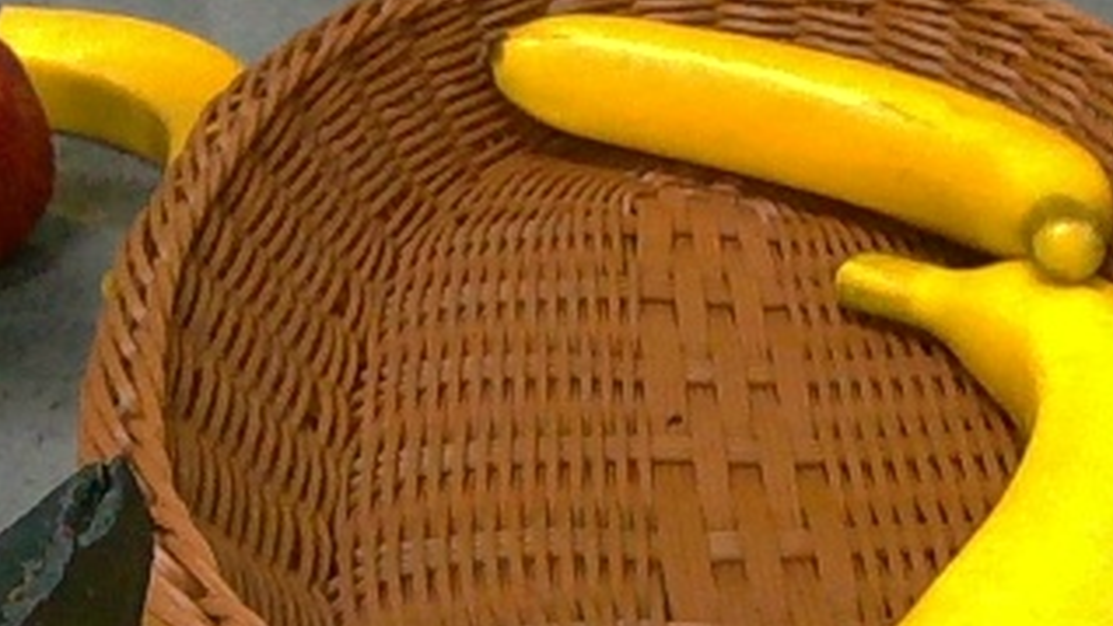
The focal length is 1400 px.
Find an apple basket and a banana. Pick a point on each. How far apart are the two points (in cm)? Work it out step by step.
Apple basket: at (540, 480), depth ≈ 30.6 cm
Banana: at (929, 155), depth ≈ 35.5 cm
Gap in the image plane ≈ 12.2 cm
Depth gap = 35.5 - 30.6 = 4.9 cm
Total distance = √(gap in the image plane² + depth gap²) = √(12.2² + 4.9²) = 13.1 cm
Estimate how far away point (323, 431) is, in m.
0.31
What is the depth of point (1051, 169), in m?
0.33
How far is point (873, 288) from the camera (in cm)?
34.6
